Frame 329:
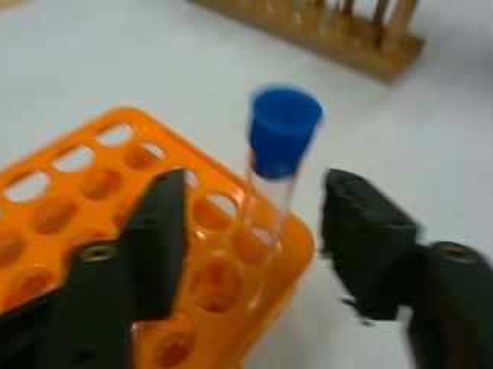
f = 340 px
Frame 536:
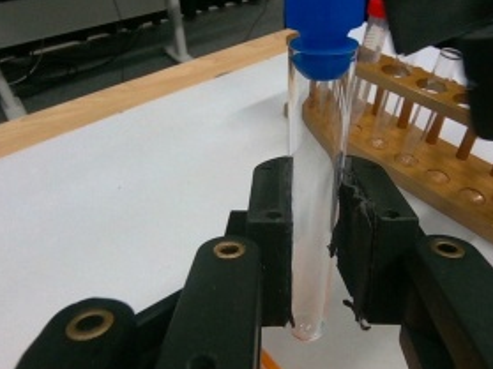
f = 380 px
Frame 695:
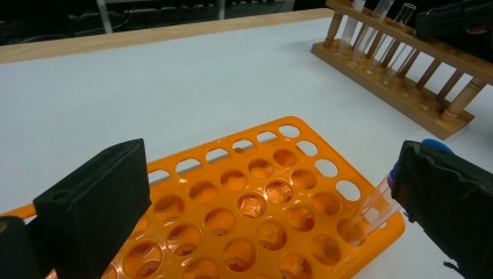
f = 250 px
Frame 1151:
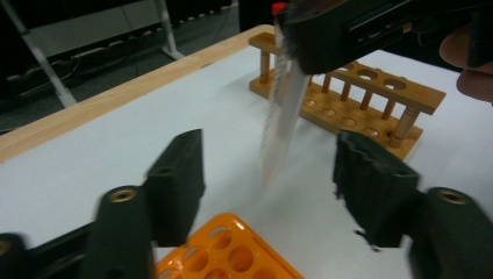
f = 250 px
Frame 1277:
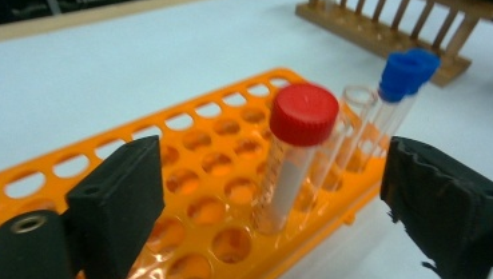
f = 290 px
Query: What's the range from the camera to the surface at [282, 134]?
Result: The surface at [282, 134] appears at a camera distance of 0.089 metres.
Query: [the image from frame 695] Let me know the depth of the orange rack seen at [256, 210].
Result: The depth of the orange rack seen at [256, 210] is 0.163 metres.
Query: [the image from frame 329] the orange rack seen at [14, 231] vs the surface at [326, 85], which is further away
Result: Between the orange rack seen at [14, 231] and the surface at [326, 85], the more distant from the lens is the surface at [326, 85].
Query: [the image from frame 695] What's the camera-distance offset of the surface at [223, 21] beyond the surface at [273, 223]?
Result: The depth of the surface at [223, 21] exceeds that of the surface at [273, 223] by 0.382 metres.
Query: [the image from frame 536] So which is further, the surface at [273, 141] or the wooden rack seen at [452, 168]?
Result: Out of the surface at [273, 141] and the wooden rack seen at [452, 168], the one further from the camera is the surface at [273, 141].
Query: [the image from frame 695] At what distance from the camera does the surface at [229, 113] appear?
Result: The camera depth at the surface at [229, 113] is 0.298 metres.
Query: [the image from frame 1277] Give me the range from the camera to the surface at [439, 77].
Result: The surface at [439, 77] lies at roughly 0.332 metres from the camera.
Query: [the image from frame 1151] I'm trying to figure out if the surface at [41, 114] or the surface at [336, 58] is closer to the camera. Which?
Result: Checking the surface at [41, 114] against the surface at [336, 58], the one with less depth is the surface at [336, 58].
